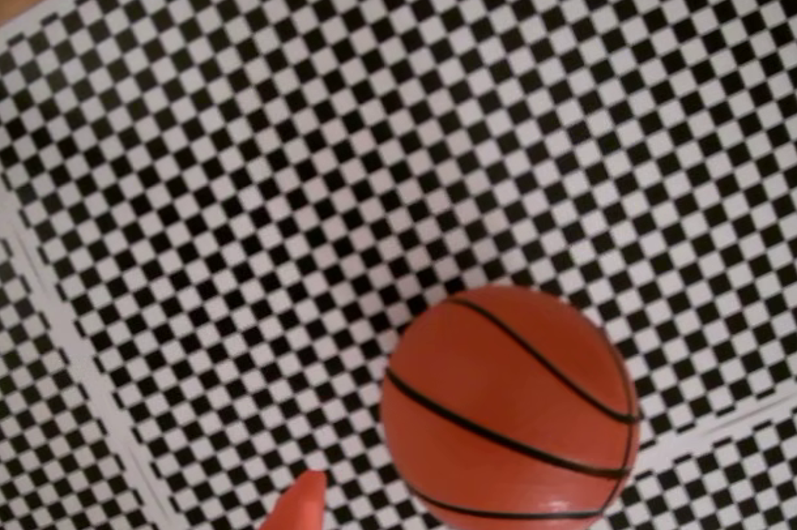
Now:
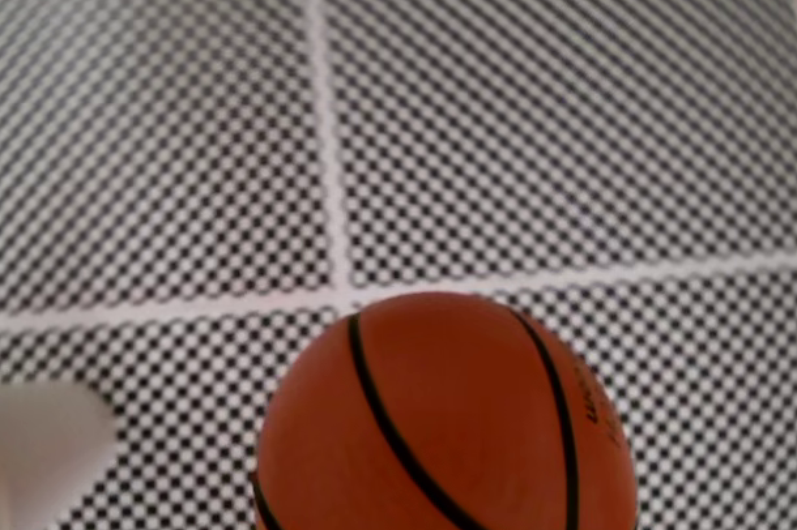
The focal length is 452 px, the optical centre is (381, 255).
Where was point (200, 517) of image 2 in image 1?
out of view
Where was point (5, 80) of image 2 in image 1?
out of view
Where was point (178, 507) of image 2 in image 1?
out of view
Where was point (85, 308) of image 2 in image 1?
out of view
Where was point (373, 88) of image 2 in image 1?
[161, 343]
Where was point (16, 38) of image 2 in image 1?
out of view
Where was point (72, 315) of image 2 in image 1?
out of view
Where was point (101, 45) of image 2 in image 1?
out of view
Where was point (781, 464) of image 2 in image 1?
out of view
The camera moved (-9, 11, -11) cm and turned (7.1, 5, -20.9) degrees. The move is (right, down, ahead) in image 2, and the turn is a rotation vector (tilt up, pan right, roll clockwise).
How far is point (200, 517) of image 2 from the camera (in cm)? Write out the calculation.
Match in image 1: out of view, so can't triangulate
Estimated depth: about 24.8 cm
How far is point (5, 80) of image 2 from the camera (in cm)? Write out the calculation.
Match in image 1: out of view, so can't triangulate
Estimated depth: about 24.4 cm
